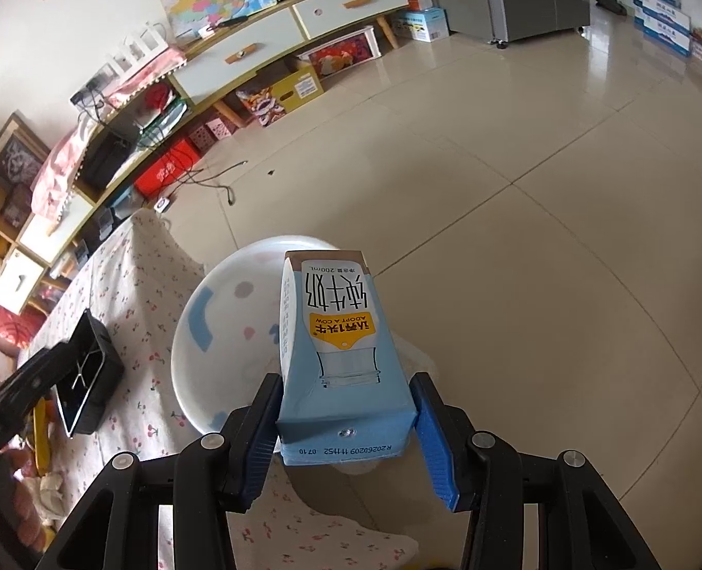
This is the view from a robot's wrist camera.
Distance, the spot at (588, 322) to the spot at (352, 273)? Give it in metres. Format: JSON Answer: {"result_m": 0.504}
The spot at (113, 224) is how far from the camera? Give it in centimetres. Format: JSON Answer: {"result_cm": 95.8}
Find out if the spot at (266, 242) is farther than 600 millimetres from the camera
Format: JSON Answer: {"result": false}
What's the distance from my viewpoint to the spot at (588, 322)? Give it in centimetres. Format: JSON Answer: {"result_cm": 43.4}
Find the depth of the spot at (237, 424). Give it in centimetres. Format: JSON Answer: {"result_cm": 8.1}
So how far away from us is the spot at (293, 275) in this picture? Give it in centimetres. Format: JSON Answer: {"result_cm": 14.3}
